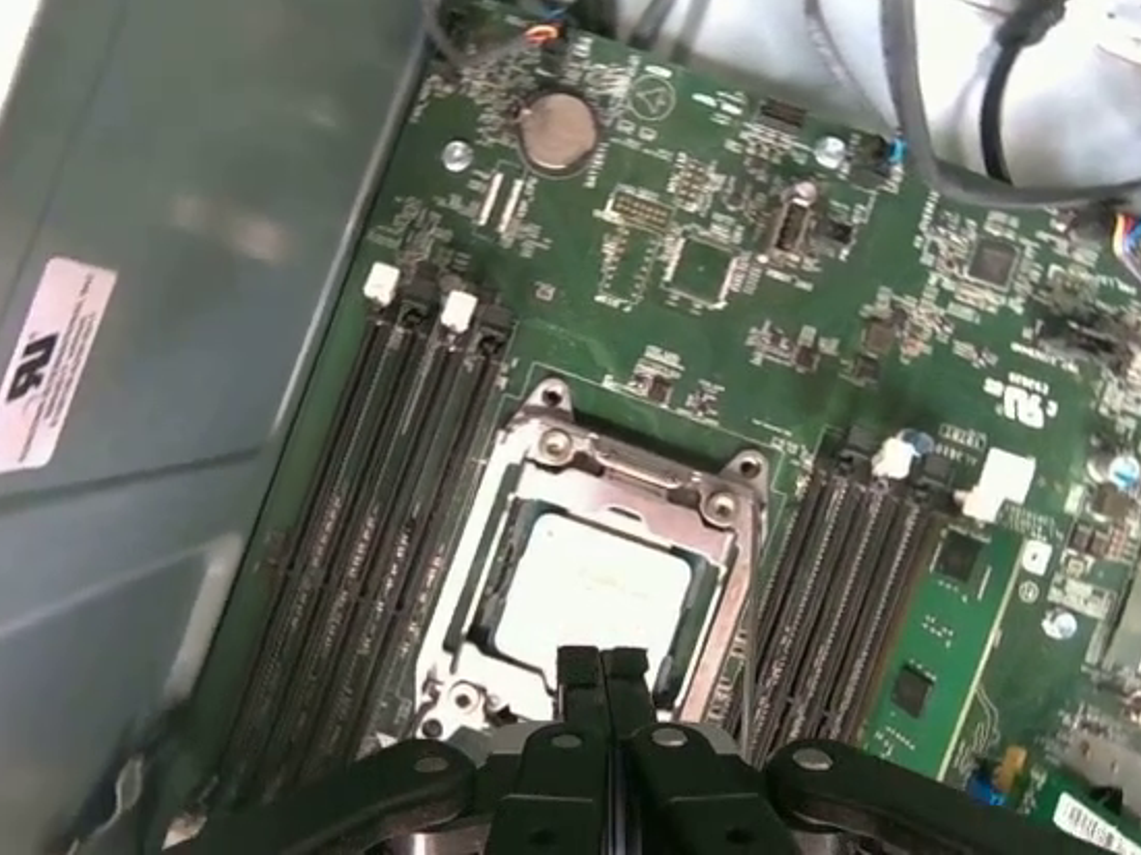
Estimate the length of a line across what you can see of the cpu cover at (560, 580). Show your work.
Actual span ~ 8.1 cm
Opposite edges: (458, 543), (747, 647)
Apparent span = sqrt((747 - 458)**2 + (647 - 543)**2) = 307 px
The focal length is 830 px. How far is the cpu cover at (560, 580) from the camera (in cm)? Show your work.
Distance from the camera = focal length * actual span / apparent span = 830 * 8.1 / 307 = 21.9 cm
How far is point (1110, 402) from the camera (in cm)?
22.0
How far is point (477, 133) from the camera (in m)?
0.222
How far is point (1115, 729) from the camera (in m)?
0.217
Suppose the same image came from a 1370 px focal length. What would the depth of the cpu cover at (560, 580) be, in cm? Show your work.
Distance from the camera = focal length * actual span / apparent span = 1370 * 8.1 / 307 = 36.1 cm
